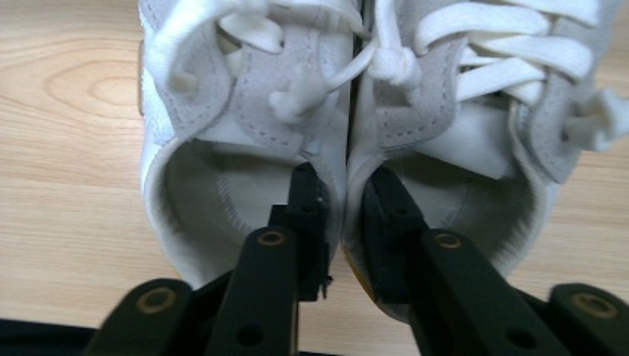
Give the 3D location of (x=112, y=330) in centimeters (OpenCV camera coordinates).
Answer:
(-3.2, 2.4, 5.0)

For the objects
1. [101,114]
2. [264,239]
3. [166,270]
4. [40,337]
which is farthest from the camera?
[40,337]

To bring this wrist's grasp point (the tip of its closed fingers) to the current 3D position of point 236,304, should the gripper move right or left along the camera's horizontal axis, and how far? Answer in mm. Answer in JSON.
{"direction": "left", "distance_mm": 22}

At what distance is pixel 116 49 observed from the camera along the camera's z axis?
13.9cm

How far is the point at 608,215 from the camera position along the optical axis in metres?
0.15

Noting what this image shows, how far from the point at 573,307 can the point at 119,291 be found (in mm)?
204

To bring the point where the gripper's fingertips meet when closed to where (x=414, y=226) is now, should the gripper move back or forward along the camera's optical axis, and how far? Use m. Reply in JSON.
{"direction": "back", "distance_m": 0.038}

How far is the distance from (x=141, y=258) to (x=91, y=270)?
0.107 feet

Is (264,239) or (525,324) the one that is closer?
(525,324)

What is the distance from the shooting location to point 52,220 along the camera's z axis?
17.0cm

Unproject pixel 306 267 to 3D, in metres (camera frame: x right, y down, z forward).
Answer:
(-0.002, 0.021, 0.076)

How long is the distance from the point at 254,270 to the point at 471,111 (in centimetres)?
7.2

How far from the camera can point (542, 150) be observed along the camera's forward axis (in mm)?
82

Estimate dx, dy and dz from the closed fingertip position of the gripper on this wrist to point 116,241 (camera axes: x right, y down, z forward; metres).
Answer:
(-0.114, 0.027, 0.058)

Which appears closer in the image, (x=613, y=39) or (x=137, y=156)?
(x=613, y=39)

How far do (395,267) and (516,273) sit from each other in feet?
0.43

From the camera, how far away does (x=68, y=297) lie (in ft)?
0.61

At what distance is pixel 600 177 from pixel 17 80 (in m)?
0.27

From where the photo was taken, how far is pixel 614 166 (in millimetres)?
143

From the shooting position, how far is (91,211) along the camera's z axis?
166 millimetres

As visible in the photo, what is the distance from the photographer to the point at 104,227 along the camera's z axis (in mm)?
168

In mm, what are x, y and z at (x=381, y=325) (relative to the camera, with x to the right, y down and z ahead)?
(39, 85, 184)

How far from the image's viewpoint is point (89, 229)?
0.556 ft

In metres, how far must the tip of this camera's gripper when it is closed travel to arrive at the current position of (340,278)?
0.08

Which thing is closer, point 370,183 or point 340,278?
point 370,183

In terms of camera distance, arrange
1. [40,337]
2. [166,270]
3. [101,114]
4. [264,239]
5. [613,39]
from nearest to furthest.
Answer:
[264,239] → [613,39] → [101,114] → [166,270] → [40,337]

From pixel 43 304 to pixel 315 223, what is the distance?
20.5 centimetres
